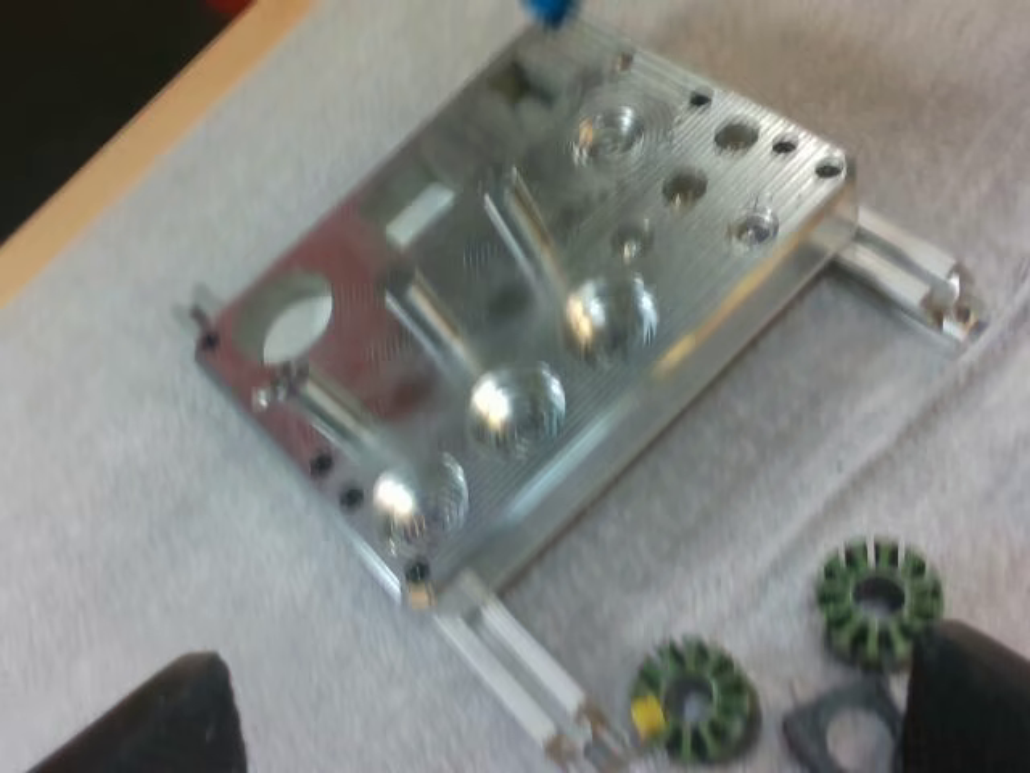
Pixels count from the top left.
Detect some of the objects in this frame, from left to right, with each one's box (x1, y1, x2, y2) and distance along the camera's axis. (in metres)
silver metal plate: [198, 23, 856, 602], 0.402 m
green black ring: [631, 638, 761, 763], 0.324 m
green black ring: [816, 538, 943, 672], 0.328 m

